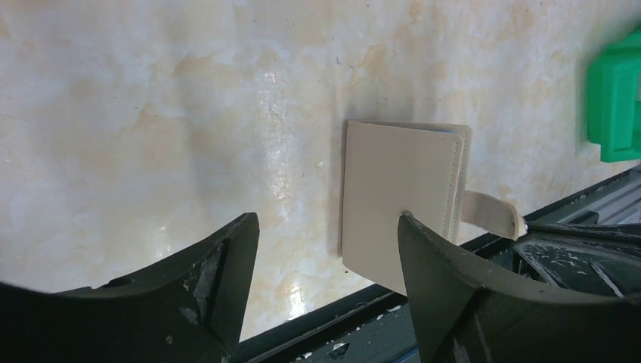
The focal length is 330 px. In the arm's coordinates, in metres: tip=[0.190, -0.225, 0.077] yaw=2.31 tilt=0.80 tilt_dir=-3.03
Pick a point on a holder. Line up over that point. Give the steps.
Holder: at (397, 197)
Going straight down, the gripper lands at: (270, 189)
Gap right in the image ≈ 0.065 m
Gap up in the image ≈ -0.004 m
Image right, in the arm's axes = (cos(yaw), sin(yaw)) = (cos(2.31), sin(2.31)) = (-0.674, 0.739)
Image up, in the arm's axes = (-sin(yaw), cos(yaw)) = (-0.739, -0.674)
Move = gap right × image right + gap up × image up = 0.065 × (-0.674, 0.739) + (-0.004) × (-0.739, -0.674) = (-0.041, 0.051) m
New position = tip + move = (0.190, -0.225) + (-0.041, 0.051) = (0.149, -0.174) m
Length of the move = √((-0.041)² + 0.051²) = 0.065 m
Lined up before the move (within 0.02 m)? 0.065 ≥ 0.02, so no
